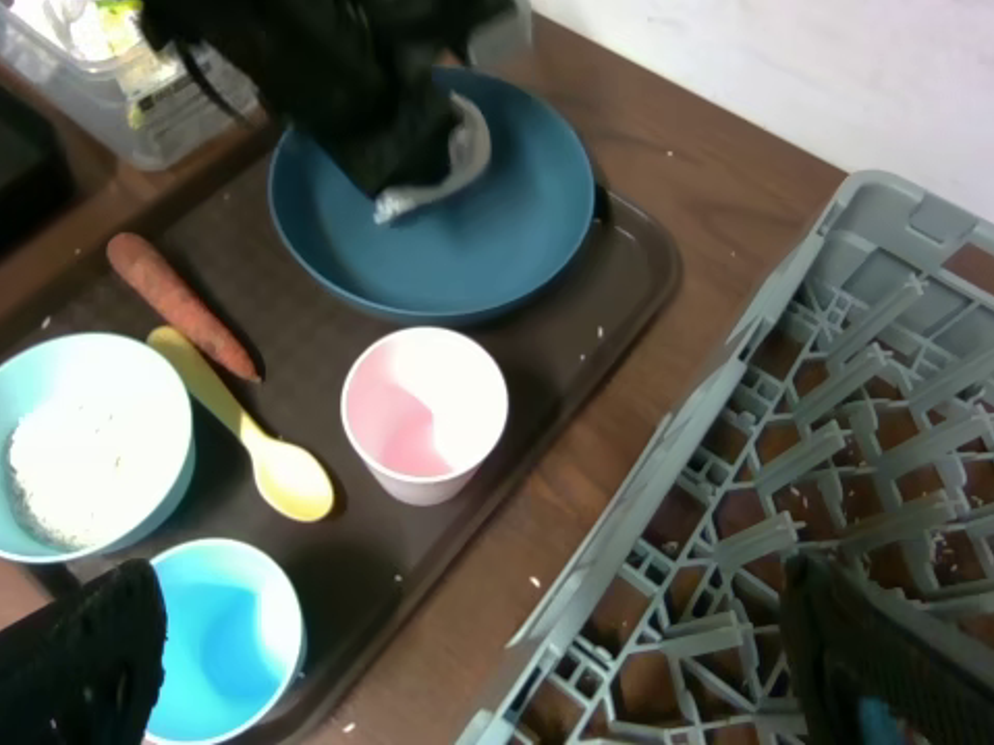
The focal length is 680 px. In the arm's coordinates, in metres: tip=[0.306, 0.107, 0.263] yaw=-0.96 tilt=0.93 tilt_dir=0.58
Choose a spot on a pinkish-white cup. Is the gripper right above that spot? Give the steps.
Pinkish-white cup: at (426, 403)
Spot straight below the gripper: (434, 703)
Offset right in the picture: about -0.008 m
Offset up in the picture: about 0.142 m
Picture right, in the arm's axes = (cos(yaw), sin(yaw)) = (cos(-0.96), sin(-0.96)) = (0.574, -0.819)
Picture up, in the arm's axes = (-sin(yaw), cos(yaw)) = (0.819, 0.574)
Move = offset right * picture right + offset up * picture up = -0.008 * (0.574, -0.819) + 0.142 * (0.819, 0.574) = (0.112, 0.088) m
New position = tip + move = (0.306, 0.107) + (0.112, 0.088) = (0.418, 0.195) m
Distance to move = sqrt(0.112^2 + 0.088^2) = 0.142 m
Lined up (within 0.02 m)? 0.142 >= 0.02, so no
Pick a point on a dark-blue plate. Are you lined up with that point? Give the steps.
Dark-blue plate: at (445, 268)
Spot straight below the gripper: (434, 703)
Offset right in the picture: about 0.001 m
Offset up in the picture: about 0.254 m
Picture right, in the arm's axes = (cos(yaw), sin(yaw)) = (cos(-0.96), sin(-0.96)) = (0.574, -0.819)
Picture up, in the arm's axes = (-sin(yaw), cos(yaw)) = (0.819, 0.574)
Move = offset right * picture right + offset up * picture up = 0.001 * (0.574, -0.819) + 0.254 * (0.819, 0.574) = (0.209, 0.145) m
New position = tip + move = (0.306, 0.107) + (0.209, 0.145) = (0.515, 0.252) m
Distance to move = sqrt(0.209^2 + 0.145^2) = 0.254 m
Lined up (within 0.02 m)? 0.254 >= 0.02, so no
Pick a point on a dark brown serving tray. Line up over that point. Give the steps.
Dark brown serving tray: at (366, 559)
Spot straight below the gripper: (434, 703)
Offset right in the picture: about -0.038 m
Offset up in the picture: about 0.068 m
Picture right, in the arm's axes = (cos(yaw), sin(yaw)) = (cos(-0.96), sin(-0.96)) = (0.574, -0.819)
Picture up, in the arm's axes = (-sin(yaw), cos(yaw)) = (0.819, 0.574)
Move = offset right * picture right + offset up * picture up = -0.038 * (0.574, -0.819) + 0.068 * (0.819, 0.574) = (0.034, 0.070) m
New position = tip + move = (0.306, 0.107) + (0.034, 0.070) = (0.340, 0.177) m
Distance to move = sqrt(0.034^2 + 0.070^2) = 0.078 m
Lined up already (within 0.02 m)? 0.078 >= 0.02, so no
